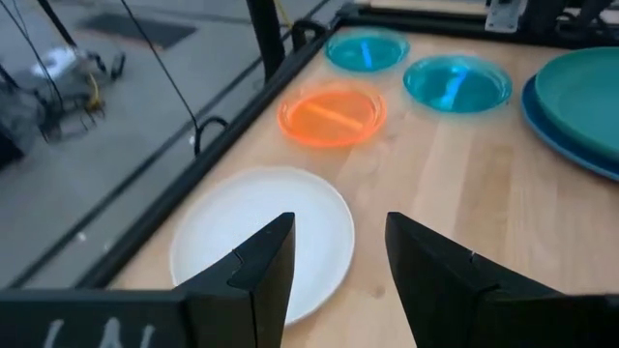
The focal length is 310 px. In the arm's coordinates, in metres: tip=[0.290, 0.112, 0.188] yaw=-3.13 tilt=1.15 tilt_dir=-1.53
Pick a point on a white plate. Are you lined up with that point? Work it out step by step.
White plate: pixel (263, 192)
Spot straight below the gripper: below the image
Offset right in the image ≈ -0.084 m
Offset up in the image ≈ 0.194 m
Image right, in the arm's axes = (cos(yaw), sin(yaw)) = (cos(-3.13), sin(-3.13)) = (-1.000, -0.012)
Image up, in the arm's axes = (-sin(yaw), cos(yaw)) = (0.012, -1.000)
Move = offset right * image right + offset up * image up = -0.084 * (-1.000, -0.012) + 0.194 * (0.012, -1.000) = (0.086, -0.193) m
Target = tip + move = (0.290, 0.112) + (0.086, -0.193) = (0.376, -0.081) m
Length of the move = sqrt(0.086^2 + (-0.193)^2) = 0.211 m
Lined up (within 0.02 m)? 0.211 >= 0.02, so no
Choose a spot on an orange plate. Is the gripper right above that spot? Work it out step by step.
Orange plate: pixel (332, 114)
Spot straight below the gripper: below the image
Offset right in the image ≈ 0.007 m
Offset up in the image ≈ 0.338 m
Image right, in the arm's axes = (cos(yaw), sin(yaw)) = (cos(-3.13), sin(-3.13)) = (-1.000, -0.012)
Image up, in the arm's axes = (-sin(yaw), cos(yaw)) = (0.012, -1.000)
Move = offset right * image right + offset up * image up = 0.007 * (-1.000, -0.012) + 0.338 * (0.012, -1.000) = (-0.003, -0.338) m
Target = tip + move = (0.290, 0.112) + (-0.003, -0.338) = (0.287, -0.226) m
Length of the move = sqrt((-0.003)^2 + (-0.338)^2) = 0.338 m
Lined up (within 0.02 m)? 0.338 >= 0.02, so no
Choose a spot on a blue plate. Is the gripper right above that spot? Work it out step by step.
Blue plate: pixel (598, 163)
Spot straight below the gripper: below the image
Offset right in the image ≈ 0.294 m
Offset up in the image ≈ 0.190 m
Image right, in the arm's axes = (cos(yaw), sin(yaw)) = (cos(-3.13), sin(-3.13)) = (-1.000, -0.012)
Image up, in the arm's axes = (-sin(yaw), cos(yaw)) = (0.012, -1.000)
Move = offset right * image right + offset up * image up = 0.294 * (-1.000, -0.012) + 0.190 * (0.012, -1.000) = (-0.292, -0.194) m
Target = tip + move = (0.290, 0.112) + (-0.292, -0.194) = (-0.002, -0.082) m
Length of the move = sqrt((-0.292)^2 + (-0.194)^2) = 0.351 m
Lined up (within 0.02 m)? 0.351 >= 0.02, so no
